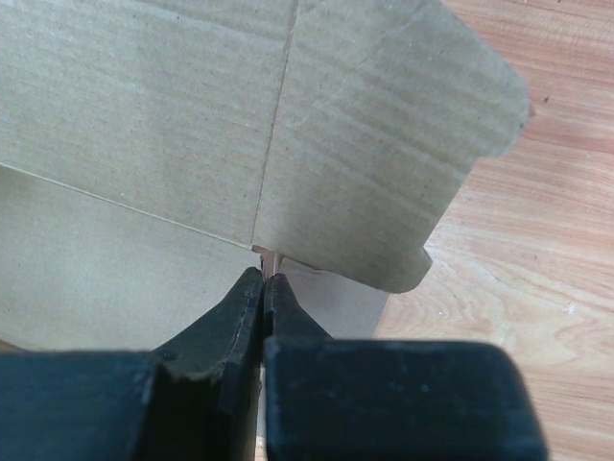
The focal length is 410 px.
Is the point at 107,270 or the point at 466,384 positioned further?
the point at 107,270

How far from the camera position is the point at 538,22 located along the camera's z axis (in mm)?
158

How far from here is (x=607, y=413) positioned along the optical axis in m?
0.186

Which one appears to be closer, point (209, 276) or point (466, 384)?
point (466, 384)

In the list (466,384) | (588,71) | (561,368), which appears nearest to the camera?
(466,384)

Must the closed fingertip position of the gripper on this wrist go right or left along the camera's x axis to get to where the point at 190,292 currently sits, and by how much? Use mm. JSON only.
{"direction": "left", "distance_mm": 38}

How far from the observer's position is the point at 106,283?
0.186 m

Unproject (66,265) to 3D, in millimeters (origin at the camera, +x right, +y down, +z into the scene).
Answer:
(-113, 16, 186)

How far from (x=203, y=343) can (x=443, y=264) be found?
124 mm

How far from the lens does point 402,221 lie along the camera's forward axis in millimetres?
165

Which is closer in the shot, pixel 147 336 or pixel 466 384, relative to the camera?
pixel 466 384

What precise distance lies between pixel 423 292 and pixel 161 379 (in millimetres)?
154

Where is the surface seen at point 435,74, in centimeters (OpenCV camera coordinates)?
(4.5, -5.5, 14.8)

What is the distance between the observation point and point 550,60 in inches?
6.30

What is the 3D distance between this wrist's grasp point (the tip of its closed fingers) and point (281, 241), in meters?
0.026

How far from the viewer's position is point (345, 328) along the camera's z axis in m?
0.184

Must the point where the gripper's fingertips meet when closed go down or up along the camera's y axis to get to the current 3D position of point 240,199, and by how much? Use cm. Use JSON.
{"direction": "up", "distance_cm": 3.0}

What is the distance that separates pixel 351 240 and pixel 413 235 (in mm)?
25

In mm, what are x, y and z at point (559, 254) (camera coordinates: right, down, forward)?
(103, 10, 174)

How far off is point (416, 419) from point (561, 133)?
0.169 meters

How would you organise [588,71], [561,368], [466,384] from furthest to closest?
[561,368] > [588,71] > [466,384]

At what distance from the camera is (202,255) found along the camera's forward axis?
0.181 m

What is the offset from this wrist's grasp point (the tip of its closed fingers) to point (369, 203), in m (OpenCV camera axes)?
(0.039, -0.028, 0.012)

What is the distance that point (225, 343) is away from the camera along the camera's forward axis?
0.081 m

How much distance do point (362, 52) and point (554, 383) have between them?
16.1cm

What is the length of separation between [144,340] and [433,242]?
139mm

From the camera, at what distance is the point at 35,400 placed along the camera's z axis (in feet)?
0.101
